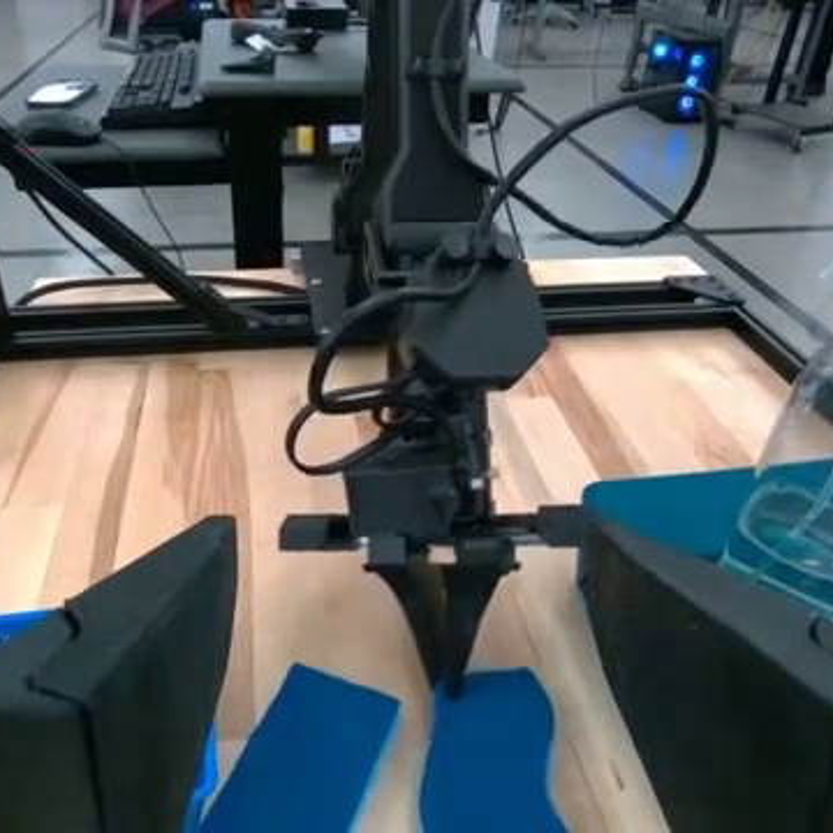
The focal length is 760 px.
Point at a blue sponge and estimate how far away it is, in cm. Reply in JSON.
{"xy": [484, 794], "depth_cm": 36.5}
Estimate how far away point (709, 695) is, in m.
0.076
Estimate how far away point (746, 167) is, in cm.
400.8
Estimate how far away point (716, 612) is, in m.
0.075
